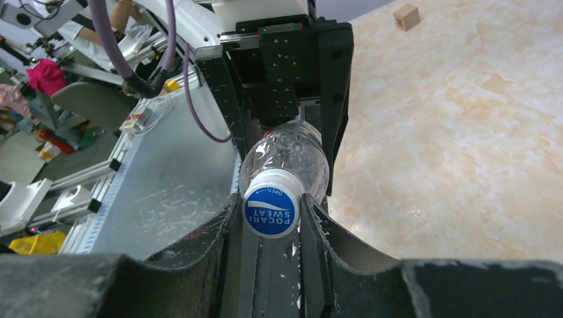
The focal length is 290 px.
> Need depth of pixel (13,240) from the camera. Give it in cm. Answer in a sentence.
The distance from the camera to pixel (13,240) is 72.6 cm.
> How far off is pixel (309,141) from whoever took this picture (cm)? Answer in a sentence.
Pixel (309,141) lies at roughly 20.1 cm from the camera.
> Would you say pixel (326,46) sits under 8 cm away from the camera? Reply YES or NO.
NO.
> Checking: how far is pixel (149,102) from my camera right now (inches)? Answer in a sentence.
Seen from the camera, pixel (149,102) lies at a depth of 34.9 in.
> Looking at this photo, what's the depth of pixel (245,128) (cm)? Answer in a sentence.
The camera sees pixel (245,128) at a depth of 22.4 cm.
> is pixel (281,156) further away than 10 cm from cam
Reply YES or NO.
YES.
